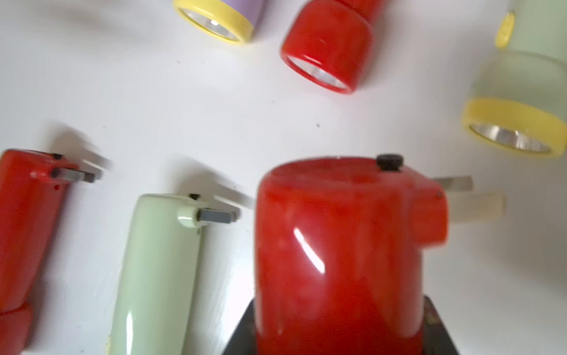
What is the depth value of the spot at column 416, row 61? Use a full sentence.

Looking through the camera, the spot at column 416, row 61 is about 0.18 meters away.

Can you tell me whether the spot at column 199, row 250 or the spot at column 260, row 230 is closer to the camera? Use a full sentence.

Looking at the spot at column 199, row 250 and the spot at column 260, row 230, the camera sits closer to the spot at column 260, row 230.

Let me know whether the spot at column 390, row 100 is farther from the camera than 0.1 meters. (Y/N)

Y

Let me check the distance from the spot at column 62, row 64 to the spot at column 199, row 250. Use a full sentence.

Measured in 3D, the distance from the spot at column 62, row 64 to the spot at column 199, row 250 is 0.16 meters.

